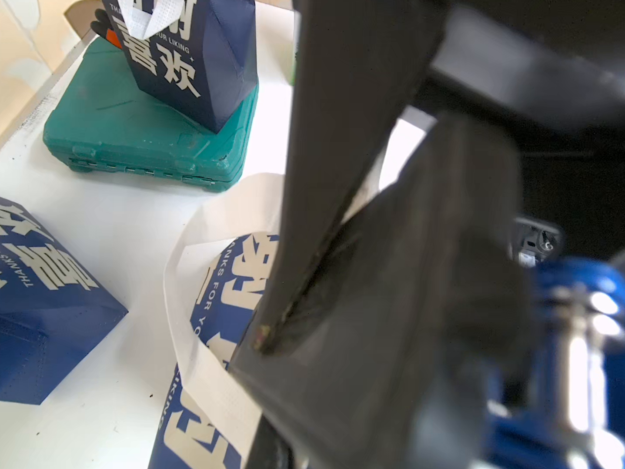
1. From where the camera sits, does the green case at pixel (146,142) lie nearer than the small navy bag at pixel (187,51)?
No
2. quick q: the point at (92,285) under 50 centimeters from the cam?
Yes
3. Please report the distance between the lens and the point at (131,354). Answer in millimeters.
About 304 millimeters.
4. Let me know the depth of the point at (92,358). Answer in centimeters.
Around 29.7 centimeters.
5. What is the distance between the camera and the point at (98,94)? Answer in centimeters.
The camera is 35.5 centimeters from the point at (98,94).
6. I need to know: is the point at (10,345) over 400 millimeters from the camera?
No
